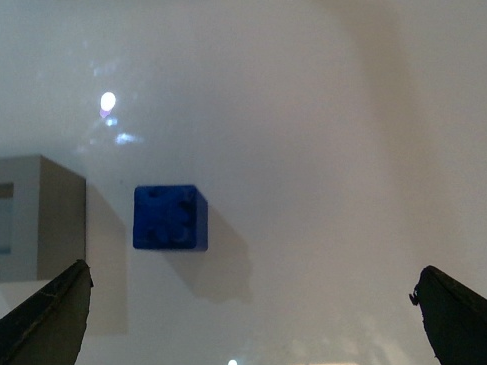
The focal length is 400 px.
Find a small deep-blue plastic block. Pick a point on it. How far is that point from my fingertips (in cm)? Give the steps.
Where the fingertips would meet: pixel (252, 278), depth: about 10.0 cm
Small deep-blue plastic block: pixel (169, 216), depth: about 27.8 cm
Forward = object depth - fingertip depth = 27.8 - 10.0 = 17.8 cm
Right of the fingertips: about -4.4 cm
Down from the fingertips: about -0.3 cm
Straight-line distance = sqrt(forward^2 + right^2 + down^2) = sqrt(17.8^2 + (-4.4)^2 + (-0.3)^2) = 18.3 cm
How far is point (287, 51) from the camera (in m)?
0.389
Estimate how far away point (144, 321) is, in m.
0.337
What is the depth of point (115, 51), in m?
0.402
